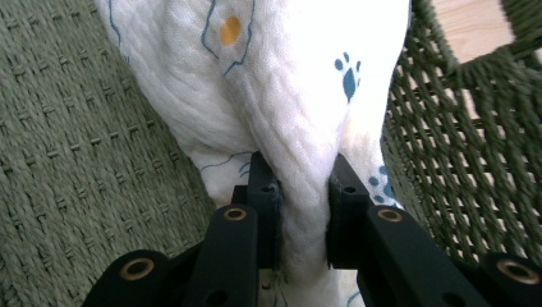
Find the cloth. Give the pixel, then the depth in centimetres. (301, 96), 8cm
